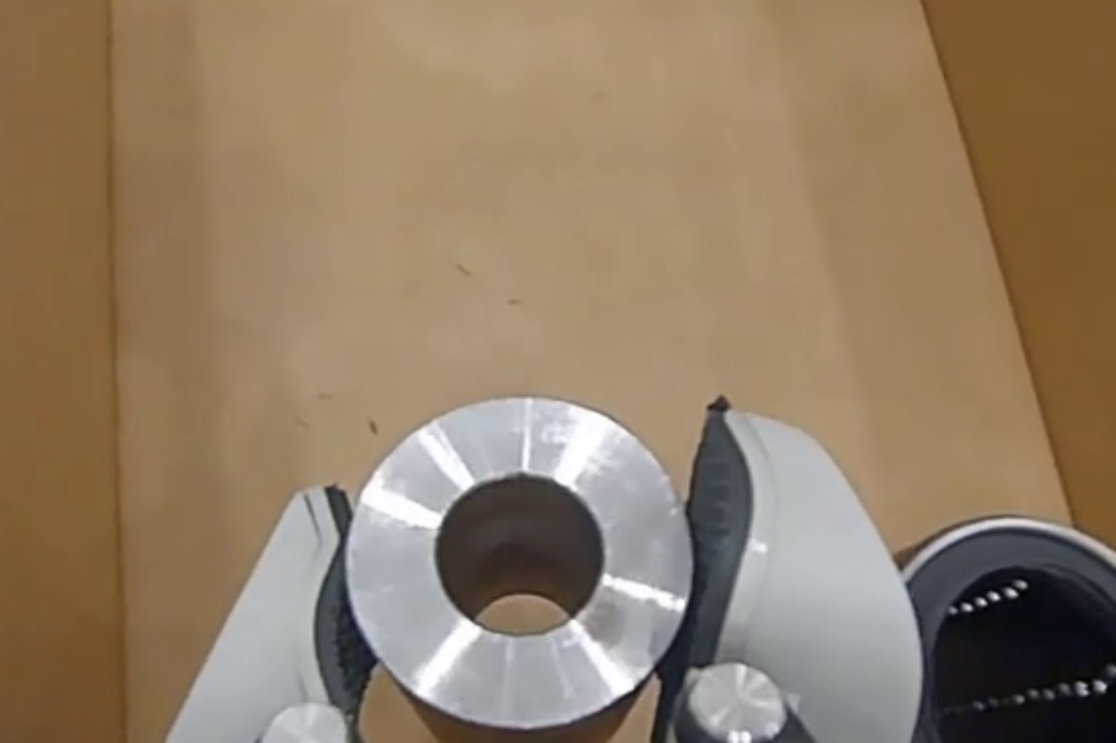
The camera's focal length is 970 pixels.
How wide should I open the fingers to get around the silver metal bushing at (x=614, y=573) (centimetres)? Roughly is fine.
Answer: 4 centimetres
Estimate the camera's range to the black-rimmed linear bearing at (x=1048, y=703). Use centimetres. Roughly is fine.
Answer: 14 centimetres
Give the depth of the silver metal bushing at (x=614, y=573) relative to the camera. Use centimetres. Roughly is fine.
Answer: 11 centimetres
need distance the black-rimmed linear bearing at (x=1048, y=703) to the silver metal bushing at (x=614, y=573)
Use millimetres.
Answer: 78 millimetres
